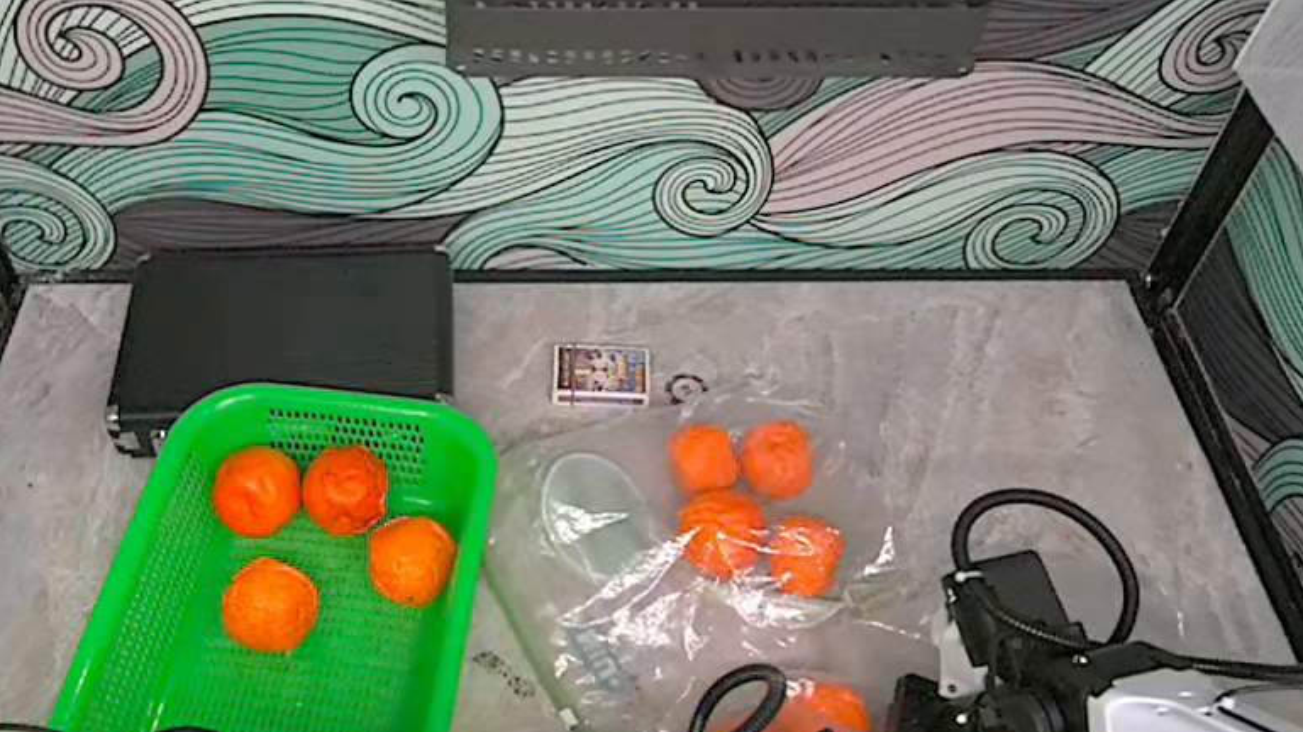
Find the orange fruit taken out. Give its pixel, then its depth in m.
(256, 490), 0.987 m
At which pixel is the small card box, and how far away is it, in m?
(585, 375), 1.135 m
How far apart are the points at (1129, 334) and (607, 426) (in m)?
0.530
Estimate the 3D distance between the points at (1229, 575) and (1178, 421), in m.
0.164
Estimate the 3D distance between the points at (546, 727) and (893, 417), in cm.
43.8
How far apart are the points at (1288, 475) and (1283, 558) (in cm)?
7.4
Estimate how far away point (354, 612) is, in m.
0.987
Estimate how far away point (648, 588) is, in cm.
96.9
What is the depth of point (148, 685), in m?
0.926
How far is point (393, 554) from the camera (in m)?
0.951
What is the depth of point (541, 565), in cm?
102.0
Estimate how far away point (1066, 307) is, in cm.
121.8
